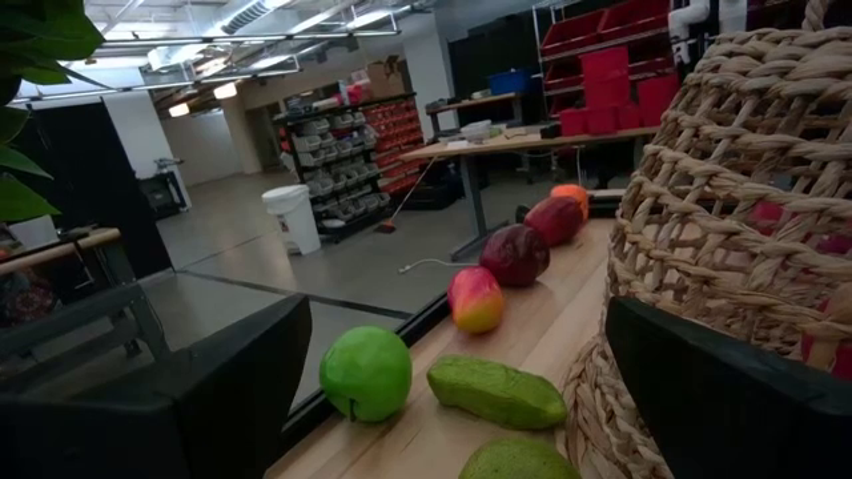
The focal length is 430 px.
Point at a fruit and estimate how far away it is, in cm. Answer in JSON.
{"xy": [510, 397], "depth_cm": 32.7}
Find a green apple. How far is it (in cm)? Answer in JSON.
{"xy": [365, 366], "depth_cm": 36.1}
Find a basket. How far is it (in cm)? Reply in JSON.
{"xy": [750, 148], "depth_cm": 18.4}
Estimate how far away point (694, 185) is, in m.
0.190
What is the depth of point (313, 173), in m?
4.071
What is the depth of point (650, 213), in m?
0.217
